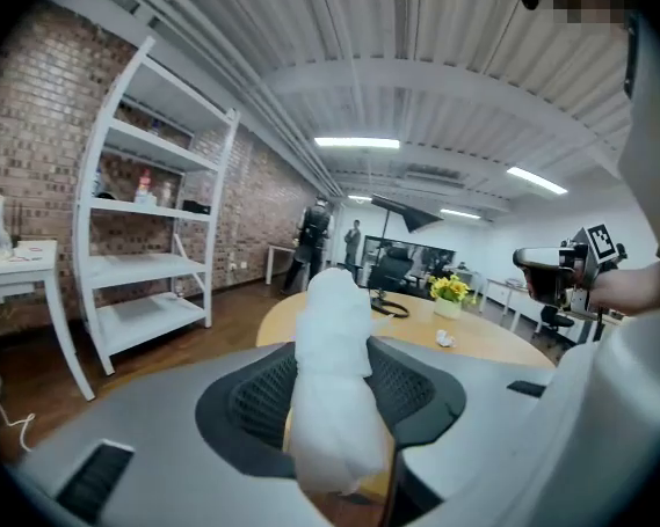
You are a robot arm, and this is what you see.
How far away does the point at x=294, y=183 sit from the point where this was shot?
3.57 m
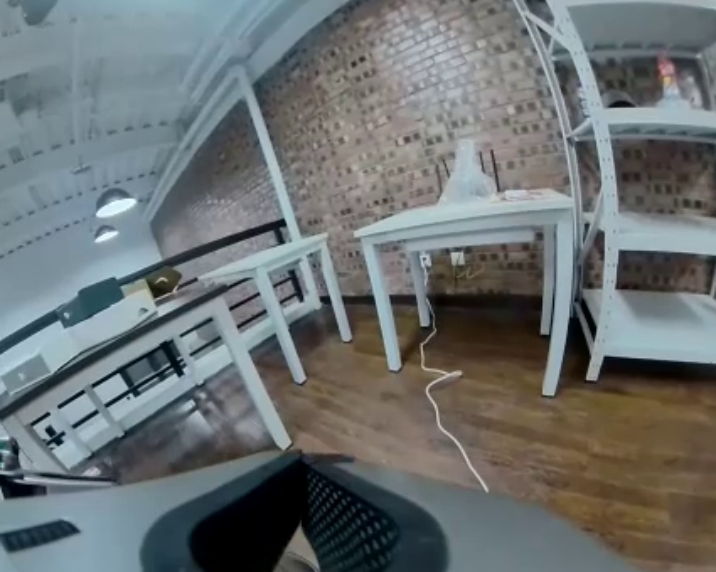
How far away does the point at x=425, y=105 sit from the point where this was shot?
1.50 m
